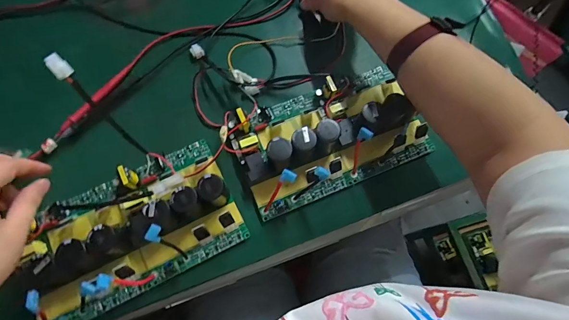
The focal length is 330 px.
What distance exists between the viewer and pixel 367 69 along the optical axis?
460 mm

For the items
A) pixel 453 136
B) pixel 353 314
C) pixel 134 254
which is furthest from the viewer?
pixel 134 254

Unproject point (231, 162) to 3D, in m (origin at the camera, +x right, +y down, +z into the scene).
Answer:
(-0.067, 0.003, 0.418)

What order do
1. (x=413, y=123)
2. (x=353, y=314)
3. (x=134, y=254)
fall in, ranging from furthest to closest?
(x=413, y=123) → (x=134, y=254) → (x=353, y=314)

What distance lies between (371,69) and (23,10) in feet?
1.60

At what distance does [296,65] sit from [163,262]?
1.011 feet

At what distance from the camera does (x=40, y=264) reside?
325mm

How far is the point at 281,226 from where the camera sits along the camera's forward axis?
40.4cm

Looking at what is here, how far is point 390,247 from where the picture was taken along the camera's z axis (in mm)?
569

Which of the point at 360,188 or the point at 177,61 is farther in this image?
the point at 177,61

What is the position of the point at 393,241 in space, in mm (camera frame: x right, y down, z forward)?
(192, 143, 579)

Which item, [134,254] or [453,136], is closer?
[453,136]

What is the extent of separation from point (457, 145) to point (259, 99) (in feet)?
0.82

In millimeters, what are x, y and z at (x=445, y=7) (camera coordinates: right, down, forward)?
(257, -243, 525)

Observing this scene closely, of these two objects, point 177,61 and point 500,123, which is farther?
point 177,61

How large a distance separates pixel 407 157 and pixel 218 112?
0.833 ft

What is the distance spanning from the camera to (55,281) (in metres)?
0.33

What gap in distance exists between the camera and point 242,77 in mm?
431

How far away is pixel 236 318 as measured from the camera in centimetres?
56.5

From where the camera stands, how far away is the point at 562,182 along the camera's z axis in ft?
0.77

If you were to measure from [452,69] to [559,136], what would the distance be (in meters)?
0.10

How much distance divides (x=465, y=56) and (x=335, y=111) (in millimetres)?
158

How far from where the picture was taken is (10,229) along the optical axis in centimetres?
26.1
